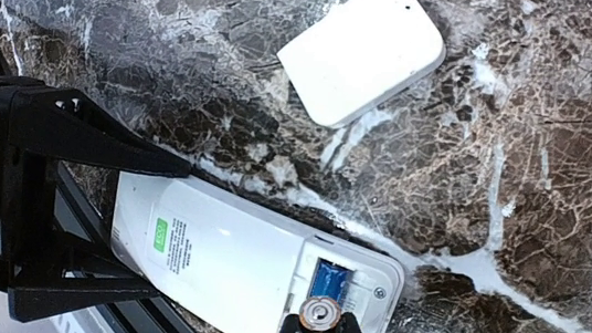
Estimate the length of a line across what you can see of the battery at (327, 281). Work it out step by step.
Actual size ~ 1.2 cm
Endpoints: (313, 277), (346, 286)
Size in pixels = sqrt((346 - 313)**2 + (286 - 277)**2) = 34 px
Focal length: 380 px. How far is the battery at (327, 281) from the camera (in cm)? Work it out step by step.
Depth = focal length * actual size / size in pixels = 380 * 1.2 / 34 = 13.4 cm
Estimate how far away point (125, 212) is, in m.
0.162
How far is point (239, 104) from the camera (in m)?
0.159
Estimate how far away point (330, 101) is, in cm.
13.2
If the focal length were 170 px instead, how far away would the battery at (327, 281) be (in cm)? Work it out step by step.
Depth = focal length * actual size / size in pixels = 170 * 1.2 / 34 = 6.0 cm
